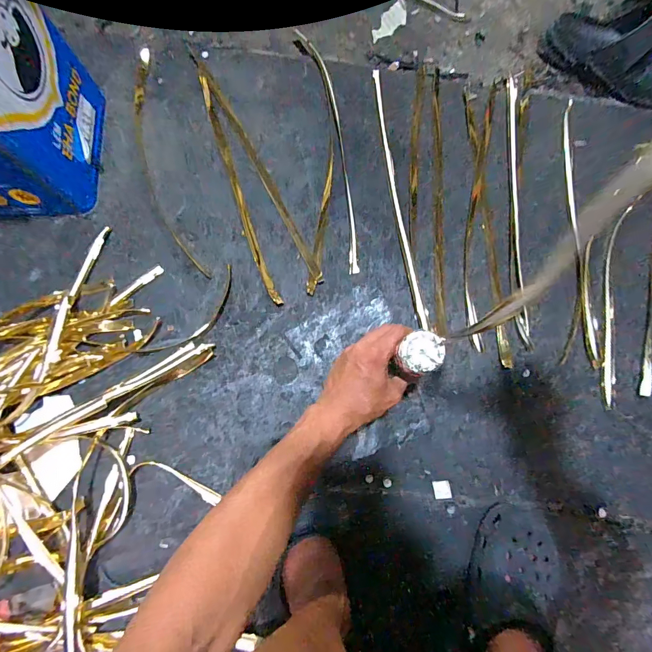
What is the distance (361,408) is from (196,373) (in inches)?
10.16

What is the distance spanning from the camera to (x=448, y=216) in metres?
0.59

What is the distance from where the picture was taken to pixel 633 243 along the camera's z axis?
54.6 centimetres

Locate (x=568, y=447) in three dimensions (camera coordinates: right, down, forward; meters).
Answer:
(0.348, 0.174, 0.526)

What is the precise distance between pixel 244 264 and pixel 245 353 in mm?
145

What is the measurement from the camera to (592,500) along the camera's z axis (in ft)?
1.66

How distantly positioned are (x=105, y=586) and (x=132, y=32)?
0.87 m

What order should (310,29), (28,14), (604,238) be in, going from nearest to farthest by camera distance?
(28,14), (604,238), (310,29)

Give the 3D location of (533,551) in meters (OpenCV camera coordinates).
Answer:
(0.268, 0.290, 0.472)

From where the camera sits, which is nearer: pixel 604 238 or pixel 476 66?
pixel 604 238

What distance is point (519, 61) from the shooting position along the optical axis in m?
0.66

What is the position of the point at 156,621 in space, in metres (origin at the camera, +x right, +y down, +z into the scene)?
(-0.108, 0.188, 0.233)

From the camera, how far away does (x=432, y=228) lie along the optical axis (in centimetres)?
59.0

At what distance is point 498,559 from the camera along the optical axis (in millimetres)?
467

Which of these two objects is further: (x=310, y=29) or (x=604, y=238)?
(x=310, y=29)

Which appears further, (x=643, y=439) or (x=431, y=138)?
(x=431, y=138)

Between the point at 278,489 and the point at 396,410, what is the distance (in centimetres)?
25.8

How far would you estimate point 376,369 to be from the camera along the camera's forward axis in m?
0.39

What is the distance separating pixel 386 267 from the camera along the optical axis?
22.87 inches

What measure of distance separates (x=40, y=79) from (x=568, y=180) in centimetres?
76.6

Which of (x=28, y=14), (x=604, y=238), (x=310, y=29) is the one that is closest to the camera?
(x=28, y=14)

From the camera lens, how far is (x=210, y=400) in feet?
1.69

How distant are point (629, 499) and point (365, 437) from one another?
1.208ft
